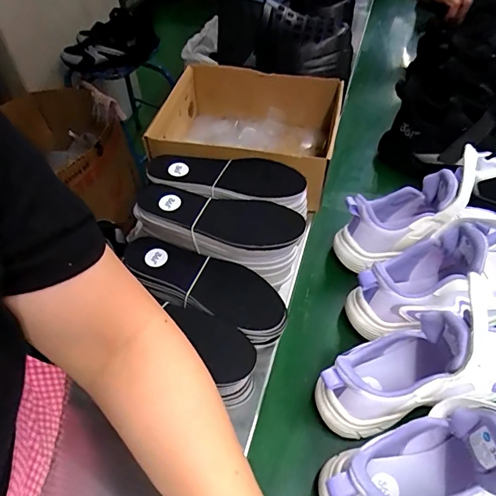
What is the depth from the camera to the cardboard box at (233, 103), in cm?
68.3
